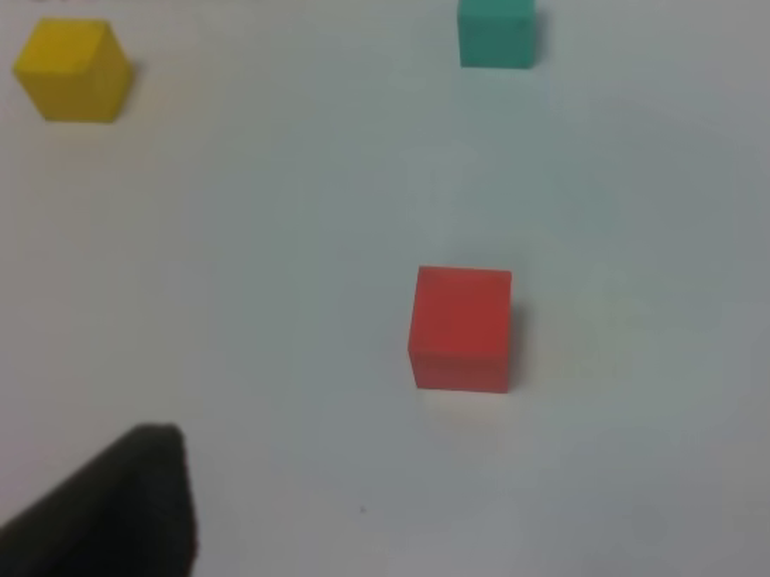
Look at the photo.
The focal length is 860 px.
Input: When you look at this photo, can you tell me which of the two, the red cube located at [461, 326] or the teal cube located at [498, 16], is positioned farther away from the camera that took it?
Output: teal cube
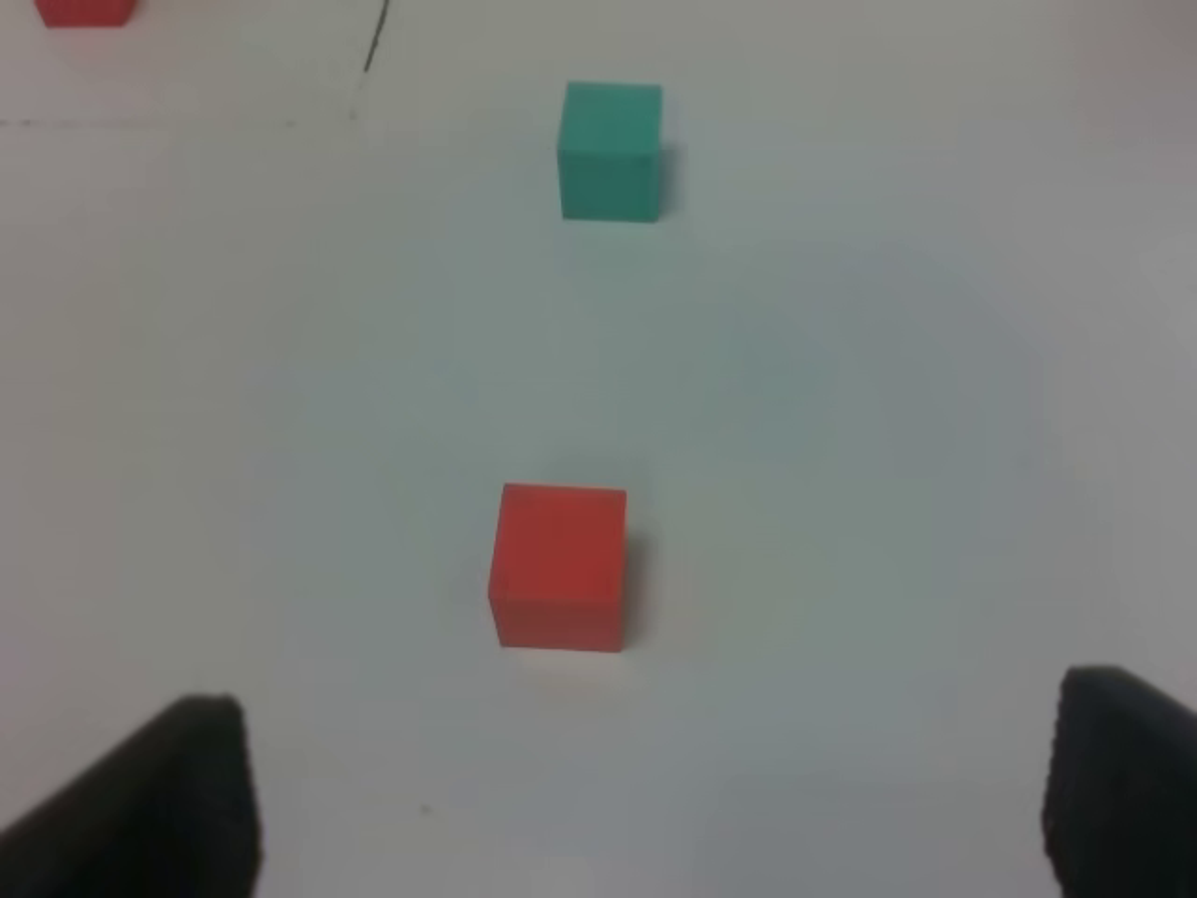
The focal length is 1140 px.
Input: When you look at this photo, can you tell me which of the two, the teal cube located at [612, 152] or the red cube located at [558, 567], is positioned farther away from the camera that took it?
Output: teal cube
